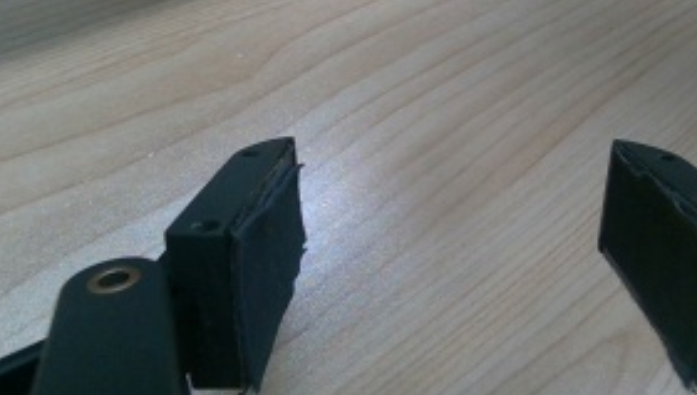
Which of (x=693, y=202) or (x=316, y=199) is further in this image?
(x=316, y=199)

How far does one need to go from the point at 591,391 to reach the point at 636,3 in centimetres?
16.1

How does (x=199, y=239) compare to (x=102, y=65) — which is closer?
(x=199, y=239)

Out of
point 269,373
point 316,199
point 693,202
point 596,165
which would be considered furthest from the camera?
point 596,165

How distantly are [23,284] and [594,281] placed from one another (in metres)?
0.143

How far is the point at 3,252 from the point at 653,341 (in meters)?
0.165

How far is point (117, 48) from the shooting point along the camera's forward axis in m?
0.154

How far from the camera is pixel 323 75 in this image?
0.535ft

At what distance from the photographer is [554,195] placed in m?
0.160

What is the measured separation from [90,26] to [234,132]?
50mm

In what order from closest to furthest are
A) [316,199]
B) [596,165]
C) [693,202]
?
1. [693,202]
2. [316,199]
3. [596,165]

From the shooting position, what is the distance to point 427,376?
5.15 inches

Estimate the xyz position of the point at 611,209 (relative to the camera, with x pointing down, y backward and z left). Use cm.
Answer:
(0.2, -9.8, -5.1)

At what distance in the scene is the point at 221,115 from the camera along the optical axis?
0.496ft

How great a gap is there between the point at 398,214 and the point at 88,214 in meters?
0.075

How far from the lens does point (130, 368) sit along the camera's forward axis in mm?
61

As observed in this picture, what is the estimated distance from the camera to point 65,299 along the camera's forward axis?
0.073 meters

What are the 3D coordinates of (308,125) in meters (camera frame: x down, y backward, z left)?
(-0.020, -0.155, 0.011)

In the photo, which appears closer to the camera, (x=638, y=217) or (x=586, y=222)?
(x=638, y=217)

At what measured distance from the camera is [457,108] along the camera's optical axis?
16.8 cm

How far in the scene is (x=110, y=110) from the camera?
0.146 metres

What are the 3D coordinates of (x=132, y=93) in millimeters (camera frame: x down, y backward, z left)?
(-28, -149, 56)

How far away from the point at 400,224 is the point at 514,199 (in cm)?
3.7
